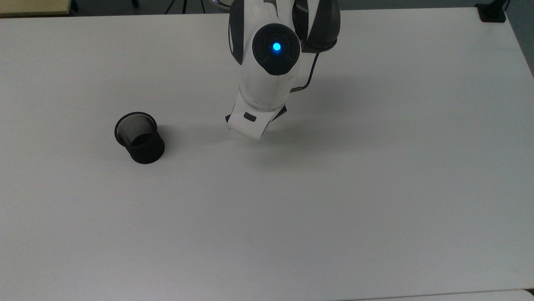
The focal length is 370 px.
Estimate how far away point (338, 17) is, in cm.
58.7
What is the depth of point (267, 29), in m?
0.513
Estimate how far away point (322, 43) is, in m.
0.596
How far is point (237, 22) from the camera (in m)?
0.564
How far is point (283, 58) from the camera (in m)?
0.513
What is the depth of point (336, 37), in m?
0.607
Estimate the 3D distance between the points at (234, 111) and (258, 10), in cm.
17.0
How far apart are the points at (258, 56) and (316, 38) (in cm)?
12.9
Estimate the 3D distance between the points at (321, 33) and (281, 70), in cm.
11.7
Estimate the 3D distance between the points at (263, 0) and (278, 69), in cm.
12.7
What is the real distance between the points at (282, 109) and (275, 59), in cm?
26.9
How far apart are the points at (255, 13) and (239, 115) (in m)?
0.170
